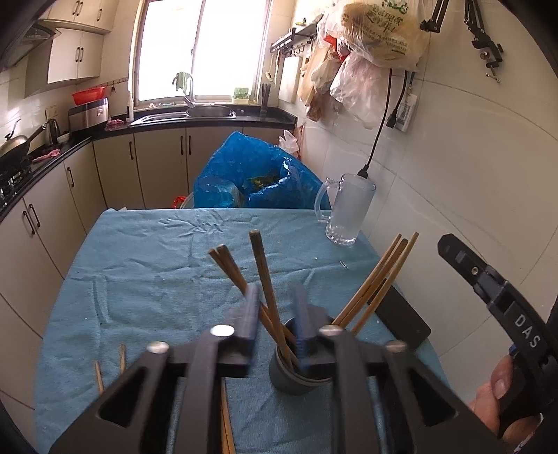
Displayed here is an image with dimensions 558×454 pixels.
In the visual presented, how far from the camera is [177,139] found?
117.5 centimetres

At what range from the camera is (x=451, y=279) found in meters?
0.36

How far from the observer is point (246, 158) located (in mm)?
730

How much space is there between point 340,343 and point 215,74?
2.04 metres

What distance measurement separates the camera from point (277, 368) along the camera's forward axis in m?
0.20

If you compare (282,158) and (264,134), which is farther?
(264,134)

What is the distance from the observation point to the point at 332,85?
53.6 centimetres

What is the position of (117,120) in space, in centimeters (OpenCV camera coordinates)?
(-127.0, -90.5, 117.6)

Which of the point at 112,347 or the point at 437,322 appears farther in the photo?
the point at 437,322

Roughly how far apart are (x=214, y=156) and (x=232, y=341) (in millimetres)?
678

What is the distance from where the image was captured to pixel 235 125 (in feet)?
4.00

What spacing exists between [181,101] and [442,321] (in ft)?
7.18

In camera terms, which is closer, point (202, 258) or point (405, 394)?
point (405, 394)

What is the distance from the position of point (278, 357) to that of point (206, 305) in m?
0.18

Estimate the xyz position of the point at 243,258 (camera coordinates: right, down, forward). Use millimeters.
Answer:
(-65, 48, 411)

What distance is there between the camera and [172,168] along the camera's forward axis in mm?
1285

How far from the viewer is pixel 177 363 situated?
0.214 feet

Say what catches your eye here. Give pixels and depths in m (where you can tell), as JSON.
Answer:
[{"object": "blue bag", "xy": [254, 174], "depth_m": 0.784}, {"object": "glass mug", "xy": [348, 209]}, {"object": "grey holder cup", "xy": [296, 376], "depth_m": 0.171}]
